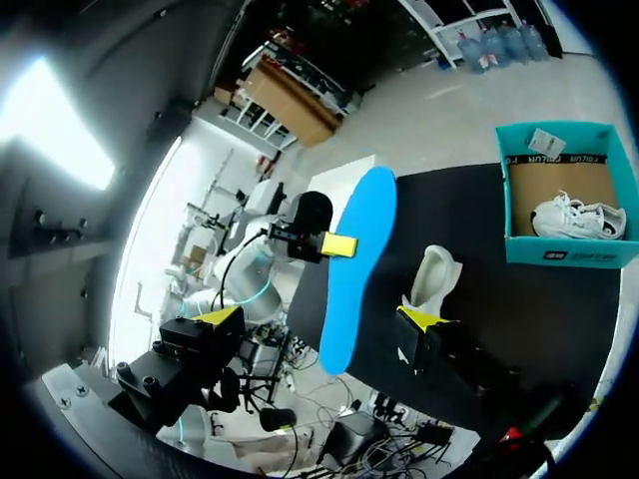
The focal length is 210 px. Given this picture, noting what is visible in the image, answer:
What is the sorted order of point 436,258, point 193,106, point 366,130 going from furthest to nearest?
point 193,106
point 366,130
point 436,258

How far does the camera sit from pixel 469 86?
1.370m

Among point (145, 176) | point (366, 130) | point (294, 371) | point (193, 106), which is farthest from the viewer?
point (193, 106)

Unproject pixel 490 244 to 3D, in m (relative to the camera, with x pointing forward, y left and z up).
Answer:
(0.402, -0.421, -0.024)

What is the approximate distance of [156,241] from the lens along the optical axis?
349.3 centimetres

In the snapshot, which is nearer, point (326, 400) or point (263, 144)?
point (326, 400)

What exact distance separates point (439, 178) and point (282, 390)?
228.2 cm

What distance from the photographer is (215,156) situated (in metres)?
4.165

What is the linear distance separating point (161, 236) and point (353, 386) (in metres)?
4.447

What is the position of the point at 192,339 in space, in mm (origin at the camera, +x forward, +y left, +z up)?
(62, 49, -40)

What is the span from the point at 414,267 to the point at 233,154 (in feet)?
16.065

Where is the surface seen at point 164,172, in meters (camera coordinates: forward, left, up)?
(3.532, 3.428, 1.385)

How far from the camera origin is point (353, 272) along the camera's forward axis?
0.762ft

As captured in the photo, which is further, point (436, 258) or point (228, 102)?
point (228, 102)

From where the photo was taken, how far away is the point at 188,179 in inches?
152.10

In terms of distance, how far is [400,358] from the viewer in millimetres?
466

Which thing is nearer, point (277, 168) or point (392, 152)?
point (392, 152)

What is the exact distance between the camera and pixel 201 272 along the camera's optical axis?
3696 mm

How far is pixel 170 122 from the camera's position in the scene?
3.412m

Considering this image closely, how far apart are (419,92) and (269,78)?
85.99 inches

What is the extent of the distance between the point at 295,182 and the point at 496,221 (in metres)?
3.502

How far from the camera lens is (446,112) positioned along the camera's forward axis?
61.45 inches

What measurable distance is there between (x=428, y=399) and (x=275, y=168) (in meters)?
5.364
